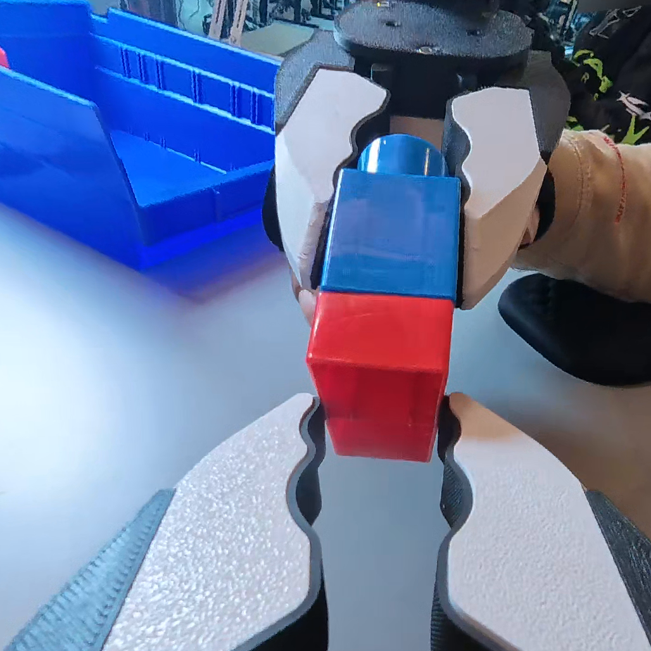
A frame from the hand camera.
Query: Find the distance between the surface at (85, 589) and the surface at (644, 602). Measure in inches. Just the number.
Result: 3.2
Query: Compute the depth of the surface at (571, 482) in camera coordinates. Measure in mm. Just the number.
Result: 87
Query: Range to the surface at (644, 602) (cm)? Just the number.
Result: 6.1
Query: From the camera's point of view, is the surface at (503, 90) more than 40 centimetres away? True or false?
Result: false
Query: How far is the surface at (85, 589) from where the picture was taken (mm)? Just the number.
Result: 72
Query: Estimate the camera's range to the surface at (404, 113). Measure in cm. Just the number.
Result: 21.2
